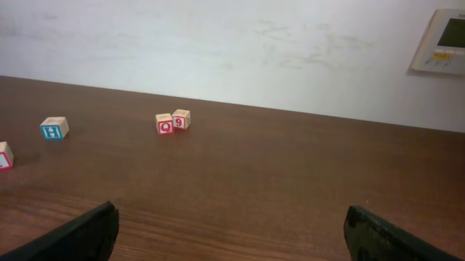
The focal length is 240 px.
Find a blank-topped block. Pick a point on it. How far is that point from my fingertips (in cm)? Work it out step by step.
Where the fingertips would meet: at (230, 216), depth ~ 9.5 cm
Blank-topped block: at (54, 126), depth ~ 41.0 cm
Forward = object depth - fingertip depth = 41.0 - 9.5 = 31.5 cm
Right of the fingertips ~ -30.9 cm
Down from the fingertips ~ -4.1 cm
Distance = sqrt(forward**2 + right**2 + down**2) = sqrt(31.5**2 + (-30.9)**2 + (-4.1)**2) = 44.3 cm
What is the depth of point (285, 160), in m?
0.42
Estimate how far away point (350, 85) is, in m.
0.55
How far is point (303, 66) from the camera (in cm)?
54.6
